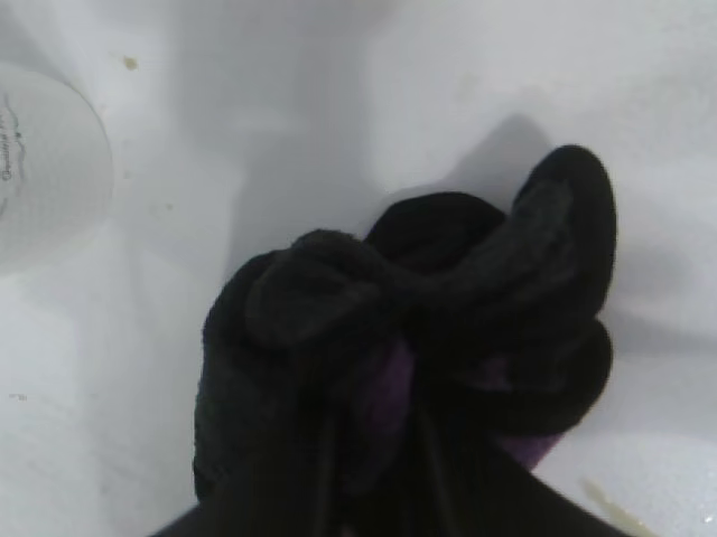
Let me know the depth of pixel <185, 54>. (Unit: cm) Answer: 14.2
I want to know how far the cup located at <45, 169> is from the camera. (Unit: cm) Answer: 13.4
is the table located at <280, 101> closer than 20cm to the camera
Write 1 for yes and 0 for no. Answer: 1
